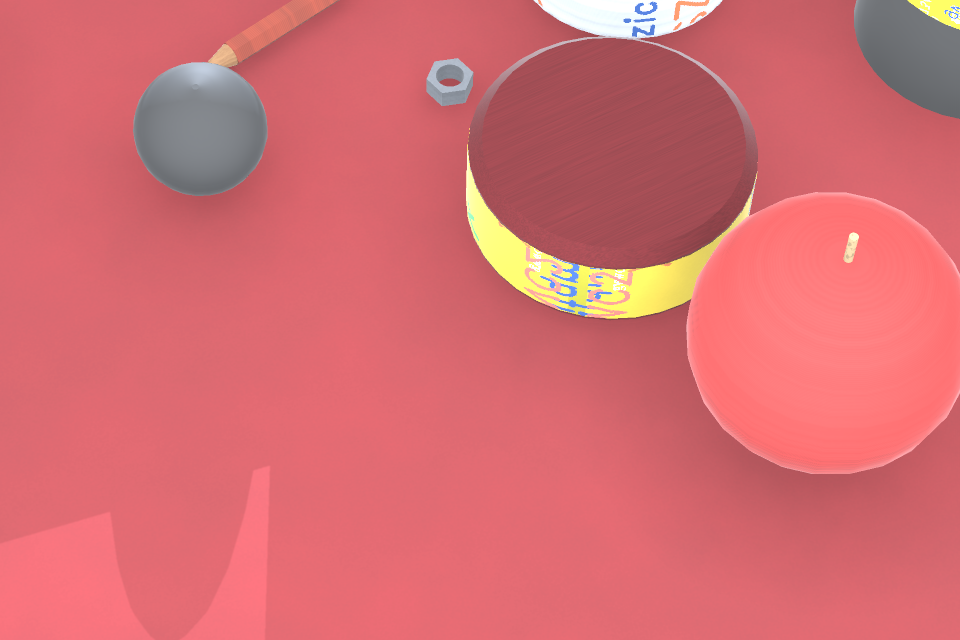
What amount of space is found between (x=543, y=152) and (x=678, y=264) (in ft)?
0.169

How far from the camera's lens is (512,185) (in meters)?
0.689

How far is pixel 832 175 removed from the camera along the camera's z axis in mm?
737

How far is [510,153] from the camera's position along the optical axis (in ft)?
2.281

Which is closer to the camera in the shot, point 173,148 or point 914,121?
point 173,148

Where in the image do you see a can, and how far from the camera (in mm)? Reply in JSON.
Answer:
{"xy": [607, 175], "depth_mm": 691}

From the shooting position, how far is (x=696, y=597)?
2.155 feet

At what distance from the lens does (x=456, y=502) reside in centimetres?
67.1

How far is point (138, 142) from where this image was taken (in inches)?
27.88

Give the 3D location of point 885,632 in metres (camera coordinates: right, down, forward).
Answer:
(0.110, 0.085, 0.652)

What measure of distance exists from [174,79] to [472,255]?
102 mm

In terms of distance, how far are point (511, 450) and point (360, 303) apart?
2.61 inches

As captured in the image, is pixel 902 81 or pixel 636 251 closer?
pixel 636 251

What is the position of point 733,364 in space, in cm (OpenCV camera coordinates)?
(6.7, 1.2, 63.7)

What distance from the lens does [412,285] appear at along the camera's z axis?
71.1 cm

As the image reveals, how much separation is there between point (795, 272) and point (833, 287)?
0.036 ft

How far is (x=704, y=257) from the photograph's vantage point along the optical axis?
690mm

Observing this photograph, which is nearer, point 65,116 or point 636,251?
point 636,251
